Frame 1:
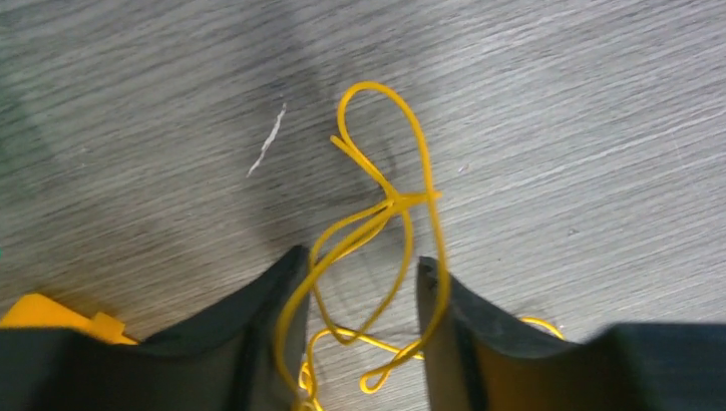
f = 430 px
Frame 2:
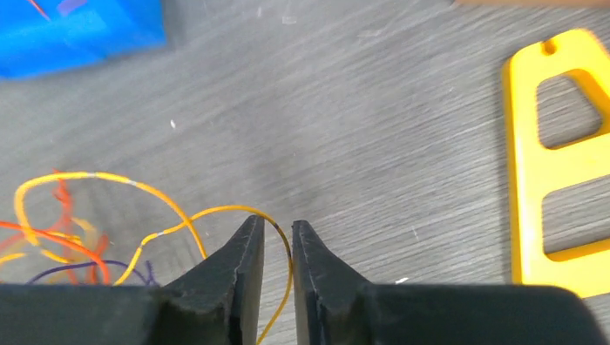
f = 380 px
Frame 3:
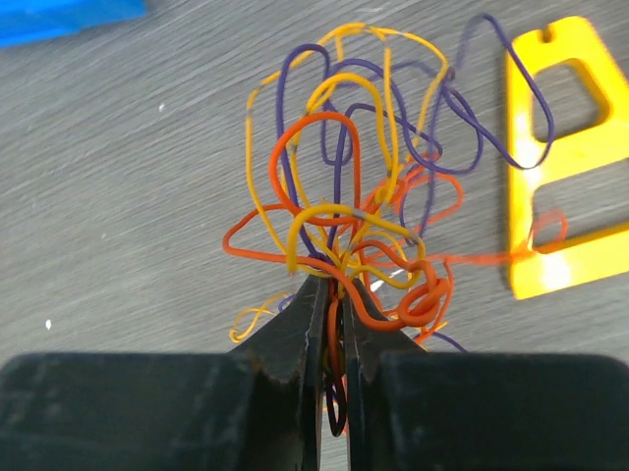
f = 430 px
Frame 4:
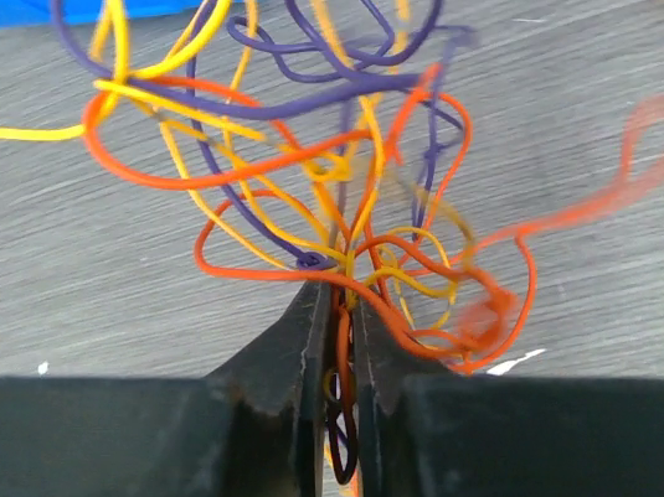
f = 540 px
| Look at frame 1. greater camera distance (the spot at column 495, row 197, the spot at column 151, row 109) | The spot at column 495, row 197 |
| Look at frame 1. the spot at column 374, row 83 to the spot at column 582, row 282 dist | 12.0 centimetres |
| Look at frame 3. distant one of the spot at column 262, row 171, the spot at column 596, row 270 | The spot at column 262, row 171 |
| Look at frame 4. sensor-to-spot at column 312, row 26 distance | 25.0 centimetres |
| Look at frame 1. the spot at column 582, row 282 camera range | 17.4 centimetres |
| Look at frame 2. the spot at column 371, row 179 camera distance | 21.8 centimetres |
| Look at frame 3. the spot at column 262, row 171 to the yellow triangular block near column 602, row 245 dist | 18.4 centimetres |
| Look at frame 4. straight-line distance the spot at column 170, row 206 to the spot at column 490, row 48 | 16.8 centimetres |
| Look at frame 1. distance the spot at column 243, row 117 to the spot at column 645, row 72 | 12.0 centimetres |
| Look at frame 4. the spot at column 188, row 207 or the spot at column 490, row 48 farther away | The spot at column 188, row 207 |
